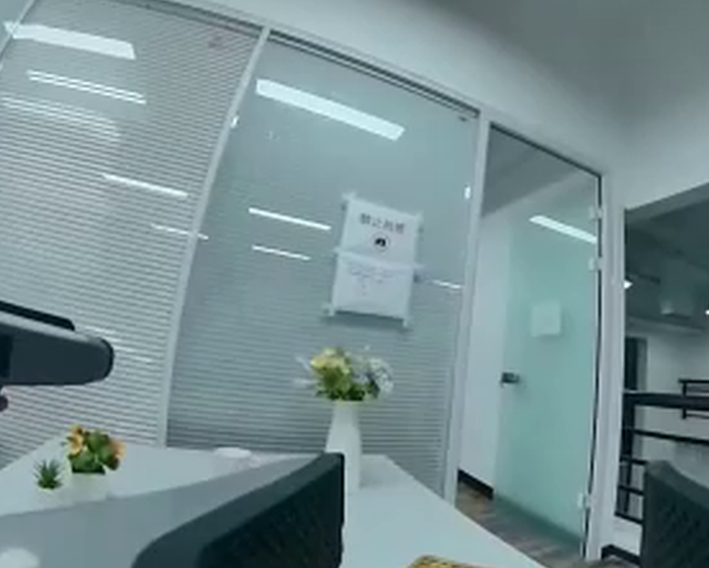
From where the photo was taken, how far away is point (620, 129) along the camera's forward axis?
200.6cm

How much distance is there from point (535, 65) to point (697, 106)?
986mm

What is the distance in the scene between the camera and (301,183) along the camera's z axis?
4.980ft

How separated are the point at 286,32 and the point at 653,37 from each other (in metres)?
2.300

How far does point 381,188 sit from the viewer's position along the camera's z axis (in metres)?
1.588

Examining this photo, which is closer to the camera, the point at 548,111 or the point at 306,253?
the point at 306,253

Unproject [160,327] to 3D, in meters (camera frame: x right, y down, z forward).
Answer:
(-0.658, 0.144, 1.339)

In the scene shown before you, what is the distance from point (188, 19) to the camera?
1.474 m

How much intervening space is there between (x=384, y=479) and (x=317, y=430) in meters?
0.457

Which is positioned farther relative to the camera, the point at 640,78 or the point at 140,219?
the point at 640,78

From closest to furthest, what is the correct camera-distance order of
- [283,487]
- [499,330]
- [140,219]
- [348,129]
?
[283,487], [140,219], [348,129], [499,330]

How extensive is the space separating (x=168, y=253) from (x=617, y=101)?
8.866ft

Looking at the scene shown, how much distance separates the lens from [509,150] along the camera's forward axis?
1895mm

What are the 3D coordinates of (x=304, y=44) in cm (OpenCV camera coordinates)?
(-26.6, -100.8, 156.8)

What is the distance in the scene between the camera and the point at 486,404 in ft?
8.962

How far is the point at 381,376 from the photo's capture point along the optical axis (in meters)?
0.924

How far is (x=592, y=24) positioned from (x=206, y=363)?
9.521 feet

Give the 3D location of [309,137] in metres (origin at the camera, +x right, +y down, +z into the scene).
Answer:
(-0.196, -0.575, 1.542)

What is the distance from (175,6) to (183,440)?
1651 mm

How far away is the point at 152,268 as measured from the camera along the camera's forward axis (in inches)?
53.37

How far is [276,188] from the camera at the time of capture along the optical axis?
1.493 m

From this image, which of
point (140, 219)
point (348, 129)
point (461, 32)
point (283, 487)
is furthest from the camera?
point (461, 32)

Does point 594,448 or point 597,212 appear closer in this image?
point 594,448
